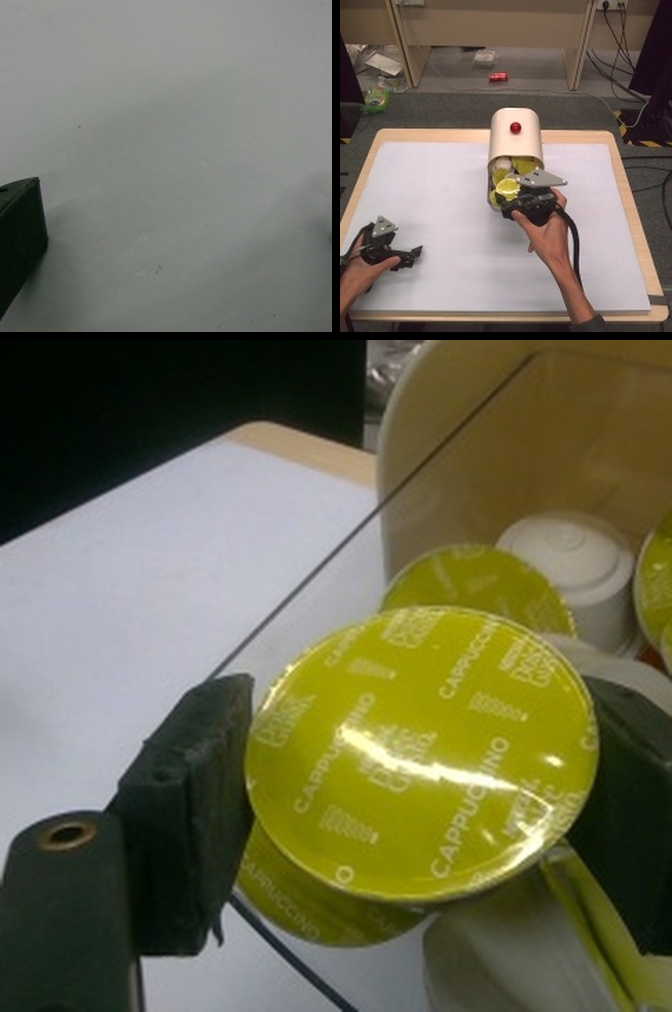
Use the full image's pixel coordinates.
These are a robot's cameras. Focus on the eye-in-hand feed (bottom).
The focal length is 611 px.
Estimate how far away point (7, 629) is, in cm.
36.5
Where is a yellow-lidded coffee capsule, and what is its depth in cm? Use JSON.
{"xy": [421, 753], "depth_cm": 8.6}
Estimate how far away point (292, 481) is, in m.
0.477
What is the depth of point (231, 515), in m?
0.444
